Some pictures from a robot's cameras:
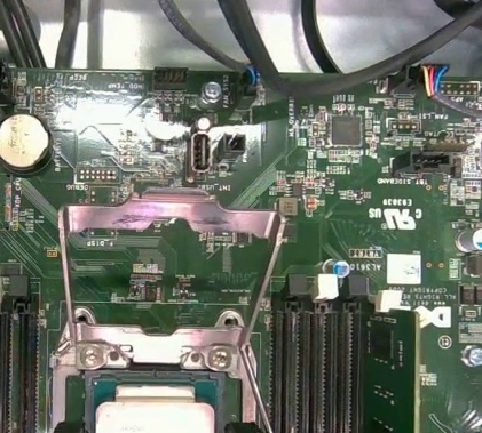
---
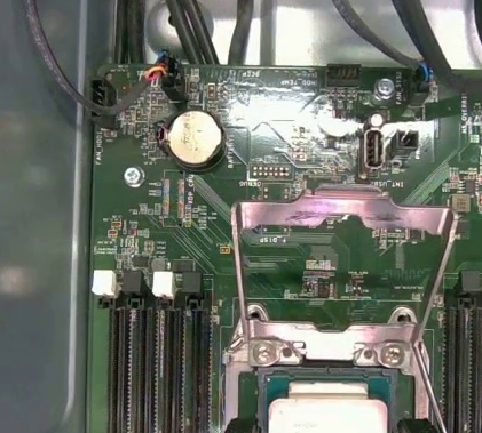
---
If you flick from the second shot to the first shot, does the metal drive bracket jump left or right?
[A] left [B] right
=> [A] left
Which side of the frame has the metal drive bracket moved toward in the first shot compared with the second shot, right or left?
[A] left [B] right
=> [A] left
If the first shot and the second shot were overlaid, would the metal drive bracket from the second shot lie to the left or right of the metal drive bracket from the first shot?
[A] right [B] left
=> [A] right
